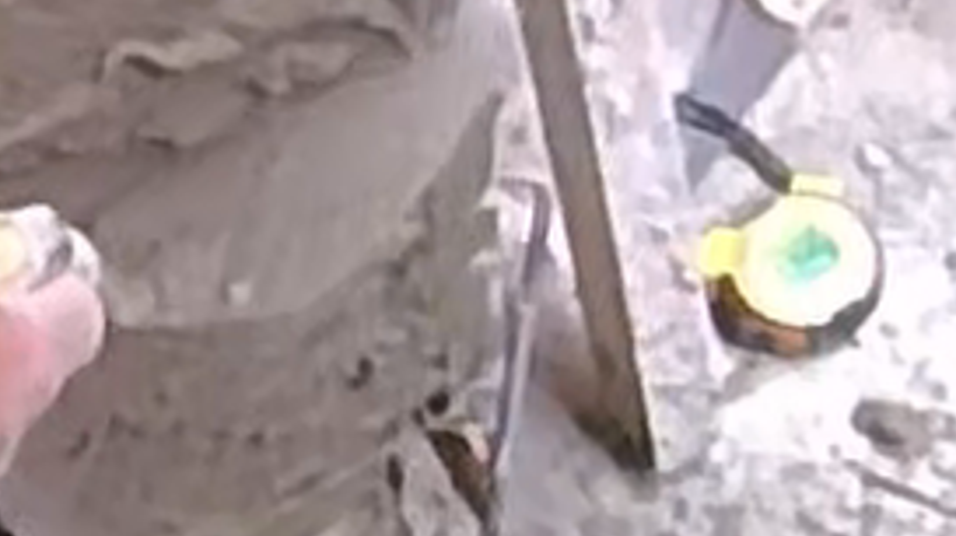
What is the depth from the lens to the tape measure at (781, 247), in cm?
128.4
